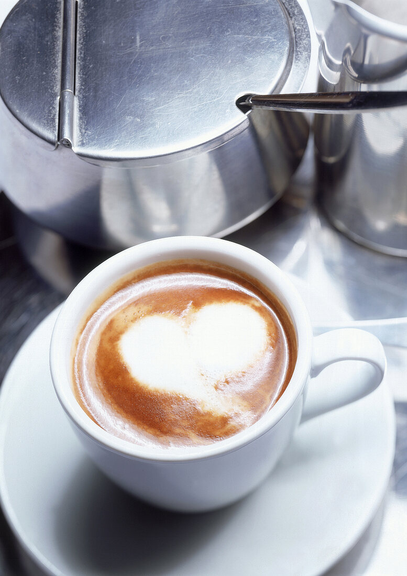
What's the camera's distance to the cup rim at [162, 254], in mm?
346 millimetres

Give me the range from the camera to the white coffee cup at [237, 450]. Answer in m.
0.304 metres

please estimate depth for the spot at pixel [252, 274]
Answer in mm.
343 millimetres

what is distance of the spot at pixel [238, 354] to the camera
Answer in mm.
331 millimetres

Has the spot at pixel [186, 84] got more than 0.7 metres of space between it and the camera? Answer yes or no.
no

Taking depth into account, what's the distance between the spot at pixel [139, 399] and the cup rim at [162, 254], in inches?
2.1 inches

